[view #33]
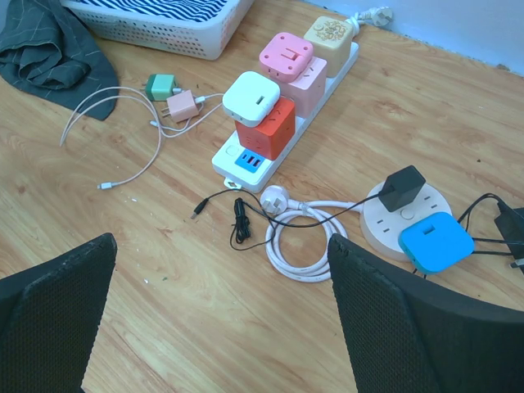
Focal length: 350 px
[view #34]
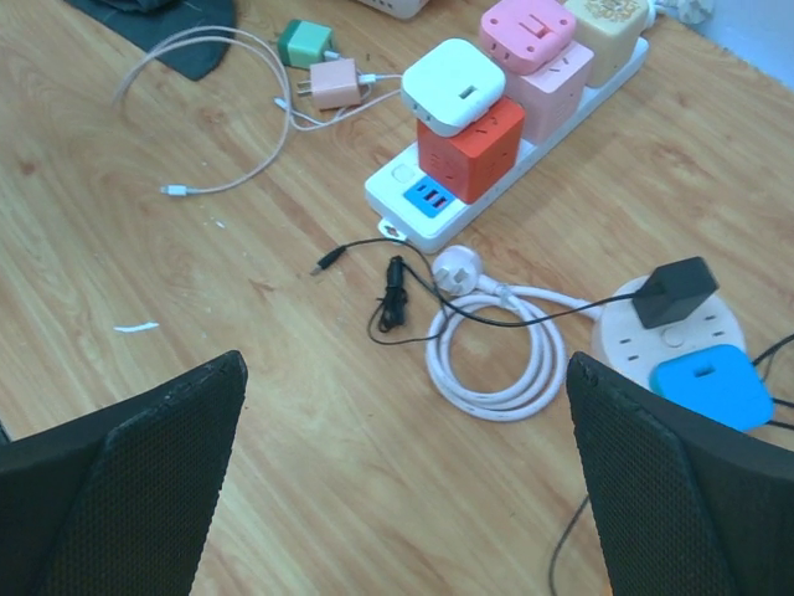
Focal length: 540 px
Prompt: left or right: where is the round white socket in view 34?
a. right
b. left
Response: a

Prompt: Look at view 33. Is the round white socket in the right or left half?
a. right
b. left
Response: a

